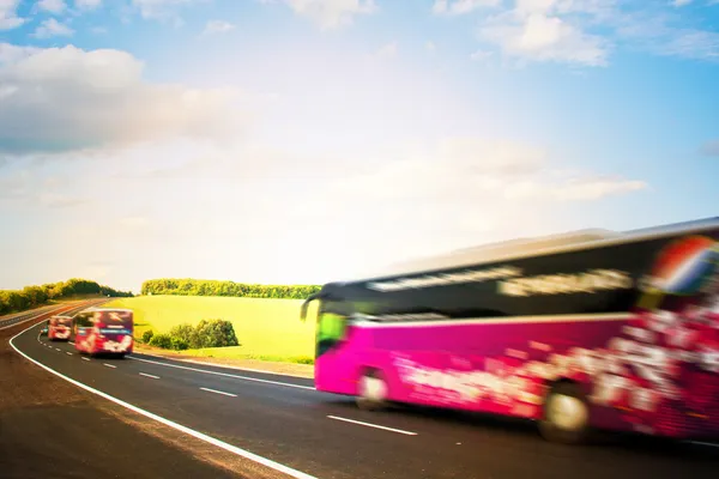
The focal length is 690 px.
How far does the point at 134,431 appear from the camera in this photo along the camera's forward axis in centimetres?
1184

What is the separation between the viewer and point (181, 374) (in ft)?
89.7

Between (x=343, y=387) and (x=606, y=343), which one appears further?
(x=343, y=387)

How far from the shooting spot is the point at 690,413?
930 cm

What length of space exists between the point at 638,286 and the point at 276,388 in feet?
44.3

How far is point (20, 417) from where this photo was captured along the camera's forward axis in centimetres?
1383

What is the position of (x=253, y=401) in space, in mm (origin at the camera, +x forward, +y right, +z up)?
(17078, -2609, -3995)

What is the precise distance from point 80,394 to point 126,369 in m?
11.6

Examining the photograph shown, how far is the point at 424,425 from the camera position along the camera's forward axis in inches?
530

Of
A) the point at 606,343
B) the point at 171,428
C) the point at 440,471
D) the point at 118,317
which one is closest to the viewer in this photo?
the point at 440,471

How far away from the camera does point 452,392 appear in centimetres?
1352

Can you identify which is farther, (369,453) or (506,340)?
(506,340)

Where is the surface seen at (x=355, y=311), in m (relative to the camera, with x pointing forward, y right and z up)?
(17.08, -0.10, -1.78)

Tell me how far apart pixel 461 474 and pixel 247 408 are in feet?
26.6

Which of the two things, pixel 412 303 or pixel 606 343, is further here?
pixel 412 303

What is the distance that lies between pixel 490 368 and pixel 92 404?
9.42m

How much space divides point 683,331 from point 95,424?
1007cm

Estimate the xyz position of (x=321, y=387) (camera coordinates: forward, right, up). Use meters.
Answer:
(17.97, -0.98, -3.83)

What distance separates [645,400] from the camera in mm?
9805

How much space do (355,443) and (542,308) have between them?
3.81 metres

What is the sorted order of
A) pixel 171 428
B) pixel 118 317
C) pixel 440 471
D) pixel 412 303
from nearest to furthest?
pixel 440 471 < pixel 171 428 < pixel 412 303 < pixel 118 317

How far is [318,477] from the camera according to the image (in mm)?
8117

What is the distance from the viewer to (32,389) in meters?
19.8
